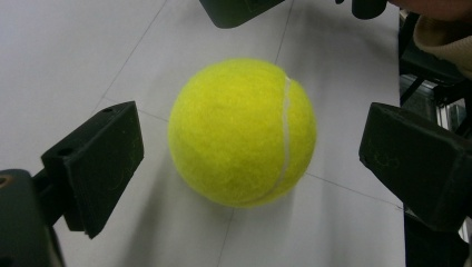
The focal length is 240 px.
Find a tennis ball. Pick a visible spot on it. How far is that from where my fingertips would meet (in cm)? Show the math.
Where the fingertips would meet: pixel (246, 123), depth ≈ 10.8 cm
Tennis ball: pixel (242, 132), depth ≈ 8.5 cm
Forward = object depth - fingertip depth = 8.5 - 10.8 = -2.3 cm
Right of the fingertips ≈ -0.3 cm
Down from the fingertips ≈ 0.4 cm
Distance = sqrt(forward^2 + right^2 + down^2) = sqrt((-2.3)^2 + (-0.3)^2 + 0.4^2) = 2.4 cm
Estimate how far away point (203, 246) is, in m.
0.122
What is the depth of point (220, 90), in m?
0.089
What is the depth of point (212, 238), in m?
0.125
